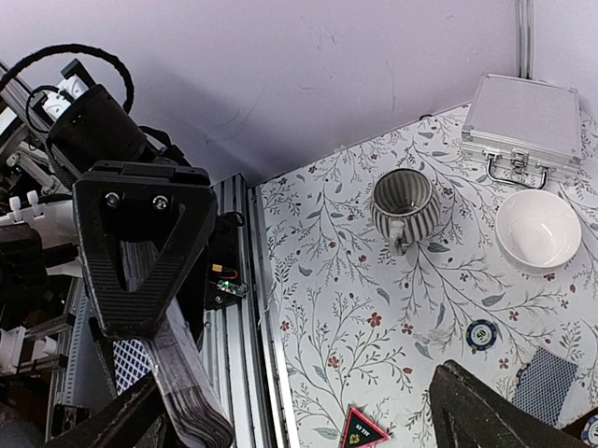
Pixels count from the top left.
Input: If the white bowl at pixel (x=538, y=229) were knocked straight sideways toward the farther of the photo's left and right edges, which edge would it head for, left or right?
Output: left
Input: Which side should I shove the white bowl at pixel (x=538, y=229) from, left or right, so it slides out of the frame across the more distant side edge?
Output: right
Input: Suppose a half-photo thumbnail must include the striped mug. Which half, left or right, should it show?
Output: right
